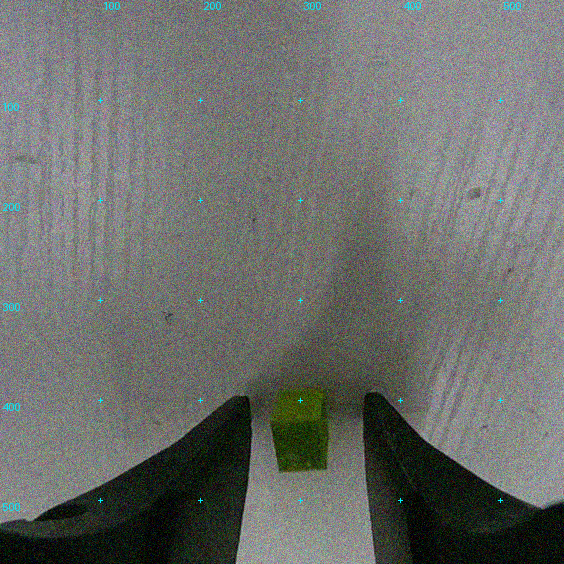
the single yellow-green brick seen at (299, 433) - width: 15 mm
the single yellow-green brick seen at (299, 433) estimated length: 22 mm
